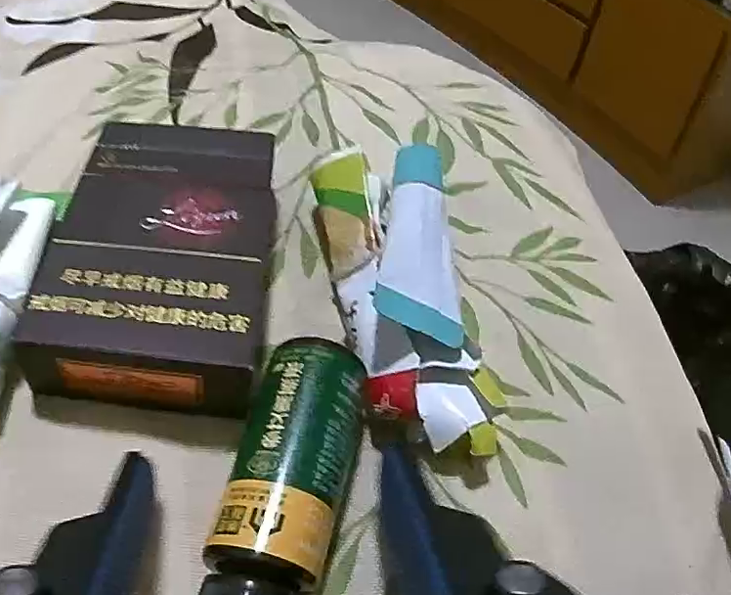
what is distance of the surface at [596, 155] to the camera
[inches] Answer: 56.4 in
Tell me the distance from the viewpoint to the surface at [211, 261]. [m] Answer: 0.140 m
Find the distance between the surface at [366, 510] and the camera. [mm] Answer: 129 mm
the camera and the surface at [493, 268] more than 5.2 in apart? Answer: yes
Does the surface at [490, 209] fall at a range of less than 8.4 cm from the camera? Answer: no
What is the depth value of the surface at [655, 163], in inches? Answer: 51.0 in
